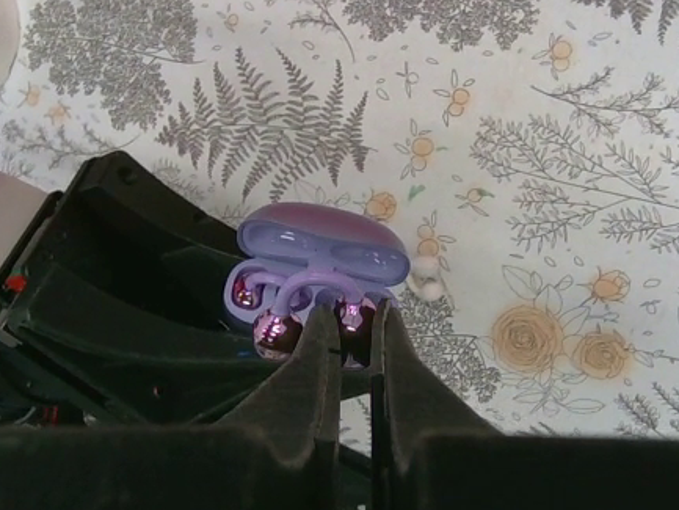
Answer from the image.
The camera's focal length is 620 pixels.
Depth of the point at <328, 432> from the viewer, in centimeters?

8.1 centimeters.

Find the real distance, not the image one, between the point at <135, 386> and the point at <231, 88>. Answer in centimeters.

25.1 centimeters.

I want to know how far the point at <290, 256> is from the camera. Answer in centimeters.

21.9 centimeters.

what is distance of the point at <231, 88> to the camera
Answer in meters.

0.413 meters.

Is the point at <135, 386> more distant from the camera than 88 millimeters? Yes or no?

Yes.

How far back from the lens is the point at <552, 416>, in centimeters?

35.2 centimeters.

